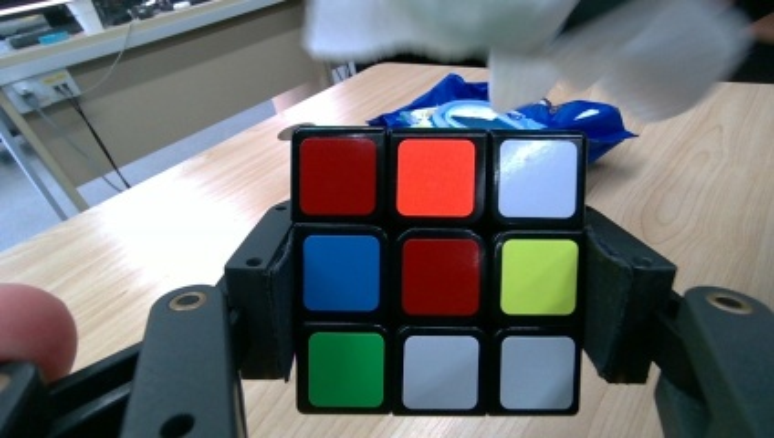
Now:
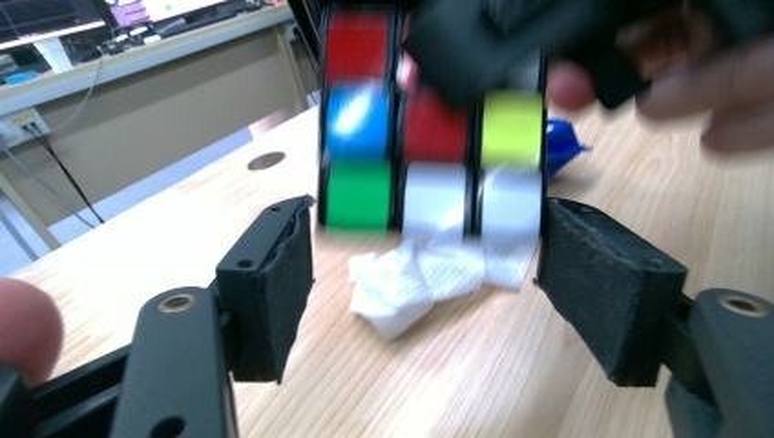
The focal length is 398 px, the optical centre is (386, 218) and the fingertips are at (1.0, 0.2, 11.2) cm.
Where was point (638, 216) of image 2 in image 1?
[683, 207]
